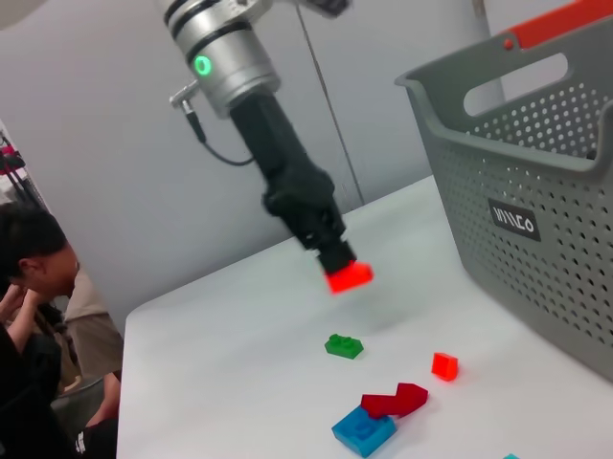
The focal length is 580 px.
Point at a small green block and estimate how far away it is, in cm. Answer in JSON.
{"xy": [346, 346], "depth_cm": 50.6}
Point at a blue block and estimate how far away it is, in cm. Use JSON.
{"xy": [360, 432], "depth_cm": 39.9}
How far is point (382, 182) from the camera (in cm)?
87.6
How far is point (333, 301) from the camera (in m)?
0.607
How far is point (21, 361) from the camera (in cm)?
66.1
